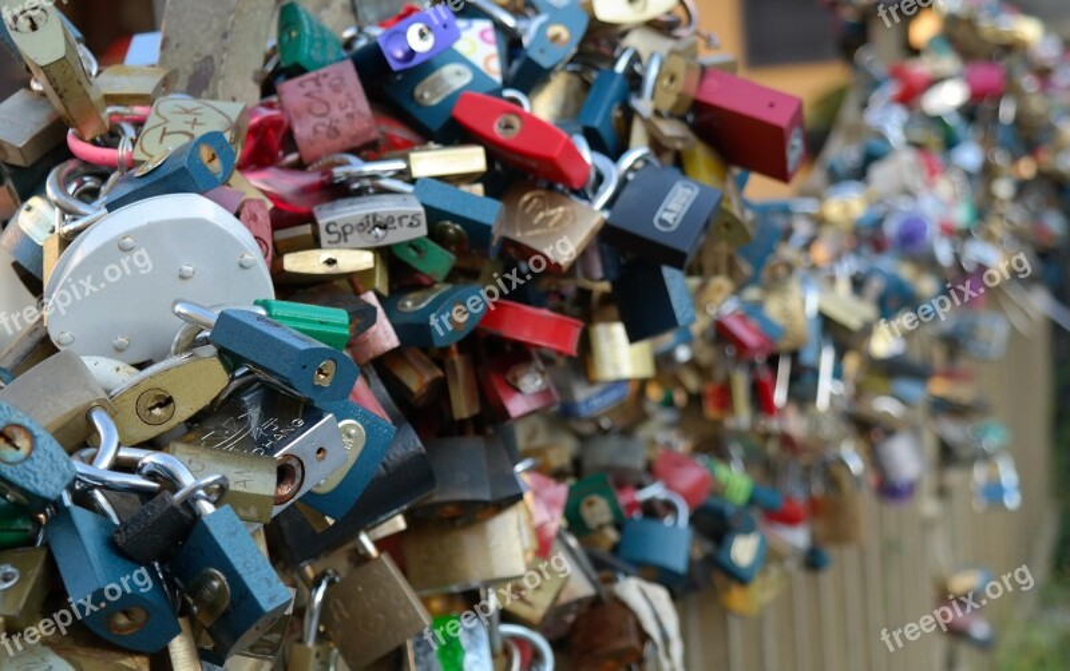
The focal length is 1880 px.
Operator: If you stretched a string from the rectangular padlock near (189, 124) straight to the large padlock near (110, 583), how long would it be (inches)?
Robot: 8.0
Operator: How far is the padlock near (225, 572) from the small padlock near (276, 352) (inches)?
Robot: 2.9
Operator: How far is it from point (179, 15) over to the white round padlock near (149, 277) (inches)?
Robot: 6.5
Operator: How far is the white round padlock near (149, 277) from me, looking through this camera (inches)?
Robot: 24.7
